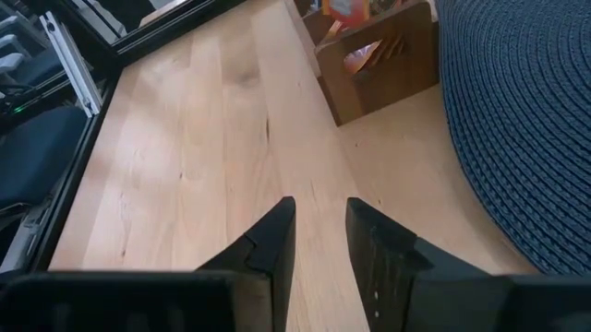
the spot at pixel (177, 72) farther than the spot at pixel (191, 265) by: 18.7 centimeters.
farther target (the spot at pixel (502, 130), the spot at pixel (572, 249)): The spot at pixel (502, 130).
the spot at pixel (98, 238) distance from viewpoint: 26.2 centimeters.
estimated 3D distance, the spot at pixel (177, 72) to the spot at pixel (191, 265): 28.1 centimeters.
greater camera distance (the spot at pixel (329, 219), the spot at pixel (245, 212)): The spot at pixel (245, 212).
